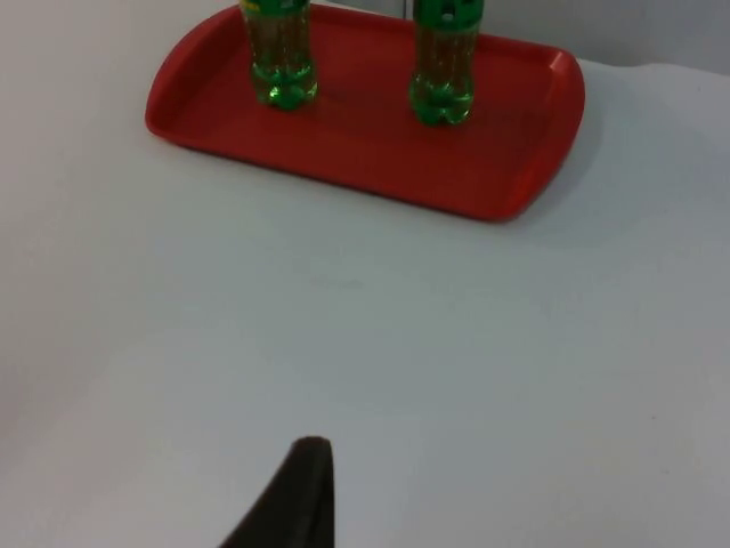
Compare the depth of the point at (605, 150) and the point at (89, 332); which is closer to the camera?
the point at (89, 332)
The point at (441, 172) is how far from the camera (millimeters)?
about 597 millimeters
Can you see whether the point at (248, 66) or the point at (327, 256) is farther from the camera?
the point at (248, 66)
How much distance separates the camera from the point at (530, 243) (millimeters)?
about 543 millimeters
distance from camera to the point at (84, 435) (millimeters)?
about 439 millimeters
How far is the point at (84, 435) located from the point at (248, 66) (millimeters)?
about 416 millimeters
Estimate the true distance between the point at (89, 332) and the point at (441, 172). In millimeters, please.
about 309 millimeters
